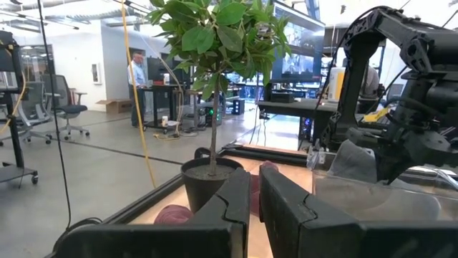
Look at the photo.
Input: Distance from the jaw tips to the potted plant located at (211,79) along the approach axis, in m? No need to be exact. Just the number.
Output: 0.32
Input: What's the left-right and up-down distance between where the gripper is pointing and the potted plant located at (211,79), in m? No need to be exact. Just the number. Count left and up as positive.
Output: 0.05, 0.00
